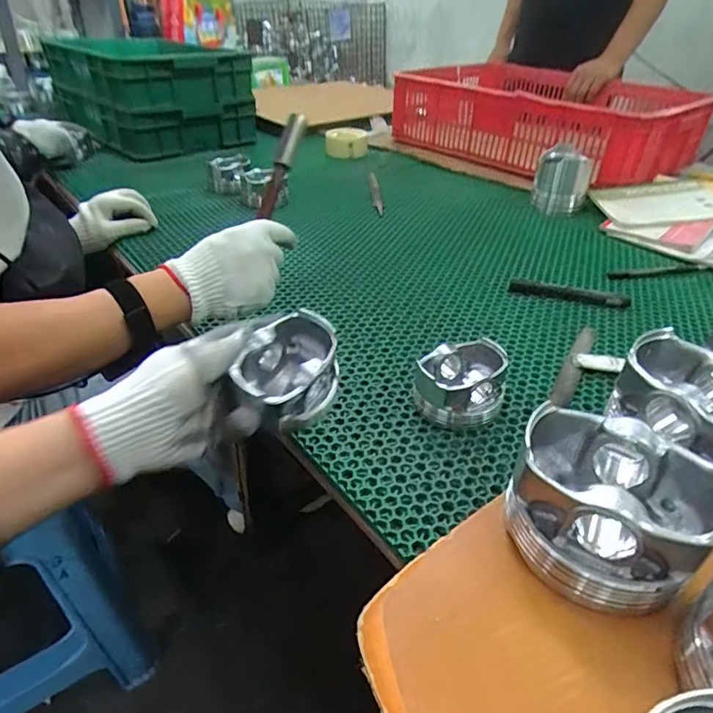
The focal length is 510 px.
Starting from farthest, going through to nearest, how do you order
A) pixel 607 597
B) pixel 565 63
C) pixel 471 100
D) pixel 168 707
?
pixel 565 63 > pixel 471 100 > pixel 168 707 > pixel 607 597

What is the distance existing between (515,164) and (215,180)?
0.606 m

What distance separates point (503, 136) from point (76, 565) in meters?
1.068

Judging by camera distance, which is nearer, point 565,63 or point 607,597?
point 607,597

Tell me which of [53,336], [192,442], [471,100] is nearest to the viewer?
[192,442]

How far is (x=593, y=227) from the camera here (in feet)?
2.699

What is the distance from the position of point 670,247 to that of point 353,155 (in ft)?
2.163

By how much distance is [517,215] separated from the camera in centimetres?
88.3

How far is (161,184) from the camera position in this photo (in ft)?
2.883

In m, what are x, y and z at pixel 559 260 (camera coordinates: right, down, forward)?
(0.290, -0.138, 0.728)

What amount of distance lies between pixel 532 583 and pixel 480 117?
1.020m

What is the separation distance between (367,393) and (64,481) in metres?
0.262

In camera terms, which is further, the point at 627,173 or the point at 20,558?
the point at 627,173

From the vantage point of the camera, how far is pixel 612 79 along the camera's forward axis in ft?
3.896

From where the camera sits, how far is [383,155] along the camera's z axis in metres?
1.162

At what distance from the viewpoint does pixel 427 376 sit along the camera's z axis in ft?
1.424

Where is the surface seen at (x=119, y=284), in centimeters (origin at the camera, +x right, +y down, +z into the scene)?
(-21.5, -6.5, 46.2)

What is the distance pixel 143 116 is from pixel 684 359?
0.984 metres

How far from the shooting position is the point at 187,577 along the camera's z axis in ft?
3.466

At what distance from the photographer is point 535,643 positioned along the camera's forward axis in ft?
0.658

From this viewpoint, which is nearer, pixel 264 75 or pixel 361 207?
pixel 361 207

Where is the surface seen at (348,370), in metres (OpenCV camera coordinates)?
(-0.009, 0.014, 0.519)

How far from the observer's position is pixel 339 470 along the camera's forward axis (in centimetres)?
41.2
